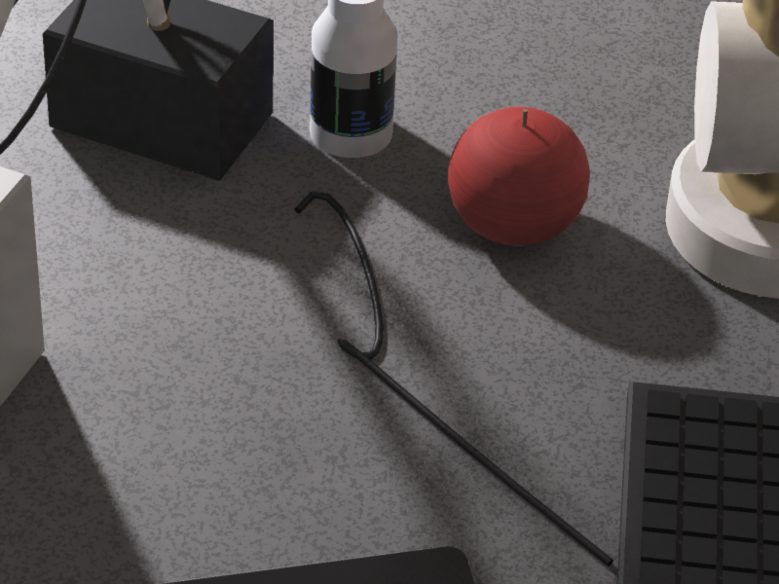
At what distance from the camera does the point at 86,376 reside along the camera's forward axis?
122.3 centimetres

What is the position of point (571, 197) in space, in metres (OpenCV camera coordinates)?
(0.095, -0.050, 1.273)

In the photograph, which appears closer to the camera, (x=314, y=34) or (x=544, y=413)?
(x=544, y=413)

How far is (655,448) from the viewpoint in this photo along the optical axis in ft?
3.87

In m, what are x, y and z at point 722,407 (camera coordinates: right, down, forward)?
(0.166, 0.057, 1.205)

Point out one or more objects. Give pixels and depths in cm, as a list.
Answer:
- bottle (352, 78): 132.0 cm

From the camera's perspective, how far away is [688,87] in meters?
1.42

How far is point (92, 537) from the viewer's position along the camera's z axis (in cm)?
114.4

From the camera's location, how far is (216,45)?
131.6 cm

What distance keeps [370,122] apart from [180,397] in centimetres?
21.7

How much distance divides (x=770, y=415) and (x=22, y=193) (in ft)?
1.25

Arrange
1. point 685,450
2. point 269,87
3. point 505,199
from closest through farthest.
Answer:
point 685,450 → point 505,199 → point 269,87

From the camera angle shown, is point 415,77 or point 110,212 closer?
point 110,212

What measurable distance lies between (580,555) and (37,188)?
383mm

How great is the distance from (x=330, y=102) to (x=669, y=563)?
0.35 metres

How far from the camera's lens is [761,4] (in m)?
1.21

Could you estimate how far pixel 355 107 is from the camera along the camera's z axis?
52.51 inches

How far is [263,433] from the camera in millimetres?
1199
